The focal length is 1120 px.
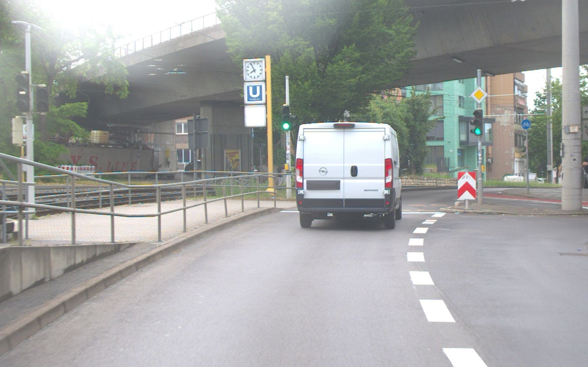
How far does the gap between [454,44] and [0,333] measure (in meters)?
45.8

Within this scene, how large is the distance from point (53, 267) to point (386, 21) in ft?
95.7

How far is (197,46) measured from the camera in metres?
70.3

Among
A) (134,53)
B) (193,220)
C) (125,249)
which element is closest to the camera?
(125,249)

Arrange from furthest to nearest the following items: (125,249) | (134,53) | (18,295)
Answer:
(134,53), (125,249), (18,295)

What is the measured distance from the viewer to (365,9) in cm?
3968

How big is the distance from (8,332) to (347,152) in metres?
14.2

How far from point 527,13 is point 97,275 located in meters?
37.7

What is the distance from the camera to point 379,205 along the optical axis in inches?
876

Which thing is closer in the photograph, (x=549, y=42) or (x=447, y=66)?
(x=549, y=42)

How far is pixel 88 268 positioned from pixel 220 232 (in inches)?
321

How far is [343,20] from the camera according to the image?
3856cm

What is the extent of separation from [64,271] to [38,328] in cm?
316

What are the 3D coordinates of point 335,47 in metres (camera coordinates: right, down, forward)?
(1.55, -5.08, 41.77)

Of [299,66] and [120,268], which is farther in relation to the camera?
[299,66]

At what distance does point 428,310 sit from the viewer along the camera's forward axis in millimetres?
11384

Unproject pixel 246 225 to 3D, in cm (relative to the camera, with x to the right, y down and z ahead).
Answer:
(-103, 91, 2419)

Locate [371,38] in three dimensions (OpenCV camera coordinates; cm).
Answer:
(277, -513, 3963)

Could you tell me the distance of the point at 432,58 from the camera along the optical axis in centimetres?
5498

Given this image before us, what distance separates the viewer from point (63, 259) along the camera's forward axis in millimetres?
12413

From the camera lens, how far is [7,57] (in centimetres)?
6711

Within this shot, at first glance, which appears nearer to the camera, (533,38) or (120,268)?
(120,268)

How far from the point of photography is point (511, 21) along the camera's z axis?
160 ft
